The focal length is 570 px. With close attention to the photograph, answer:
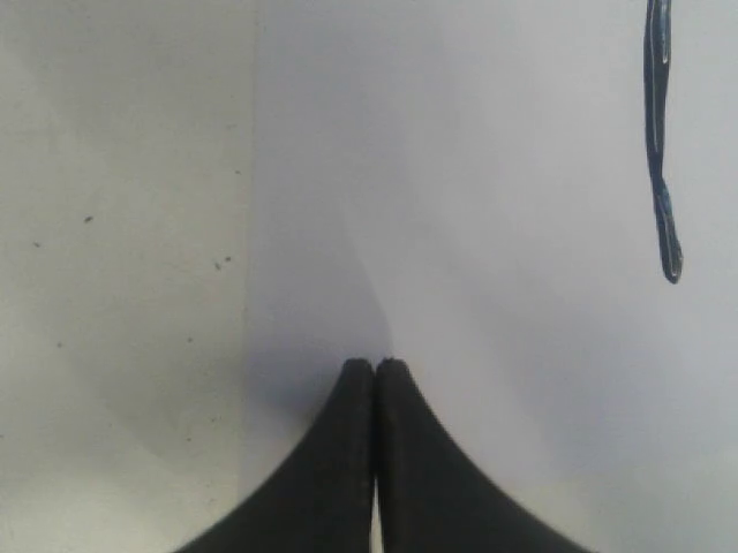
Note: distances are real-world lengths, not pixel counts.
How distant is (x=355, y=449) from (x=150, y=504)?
0.055 m

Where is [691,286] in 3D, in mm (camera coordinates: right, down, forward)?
(95, 10, 168)

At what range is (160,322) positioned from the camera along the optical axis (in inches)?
4.33

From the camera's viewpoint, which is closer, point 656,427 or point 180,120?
point 180,120

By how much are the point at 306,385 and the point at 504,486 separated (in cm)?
6.4

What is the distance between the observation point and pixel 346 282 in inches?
4.91

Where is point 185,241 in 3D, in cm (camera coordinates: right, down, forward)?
(-3.5, -0.2, 11.0)

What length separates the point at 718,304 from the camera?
0.570 ft

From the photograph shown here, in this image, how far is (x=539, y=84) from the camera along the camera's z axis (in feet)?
0.457

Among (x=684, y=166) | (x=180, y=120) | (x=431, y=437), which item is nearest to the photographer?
(x=431, y=437)

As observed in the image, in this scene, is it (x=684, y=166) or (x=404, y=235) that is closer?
(x=404, y=235)

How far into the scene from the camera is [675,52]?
15.5cm

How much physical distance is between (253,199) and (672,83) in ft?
0.392

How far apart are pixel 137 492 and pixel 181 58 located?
84 mm

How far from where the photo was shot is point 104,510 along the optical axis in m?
0.110

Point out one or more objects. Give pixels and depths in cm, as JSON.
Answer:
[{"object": "cream bench", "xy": [115, 230], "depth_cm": 10.5}, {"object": "paler sheet", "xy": [496, 230], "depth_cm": 13.9}]

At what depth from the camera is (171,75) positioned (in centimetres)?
10.6

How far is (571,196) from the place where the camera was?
0.483ft
